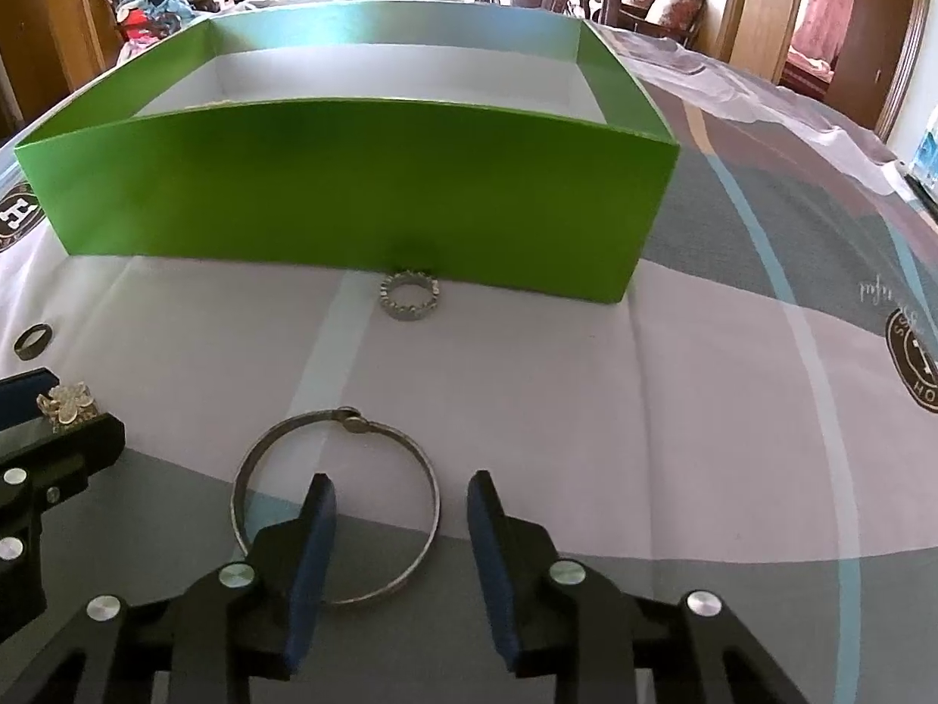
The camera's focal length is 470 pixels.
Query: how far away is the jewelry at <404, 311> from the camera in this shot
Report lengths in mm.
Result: Looks like 168 millimeters.
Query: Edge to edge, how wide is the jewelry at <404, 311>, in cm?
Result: About 2.2 centimeters across.
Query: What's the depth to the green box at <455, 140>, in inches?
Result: 5.1 inches.
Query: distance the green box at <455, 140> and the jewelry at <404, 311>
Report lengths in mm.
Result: 64 millimeters or so.
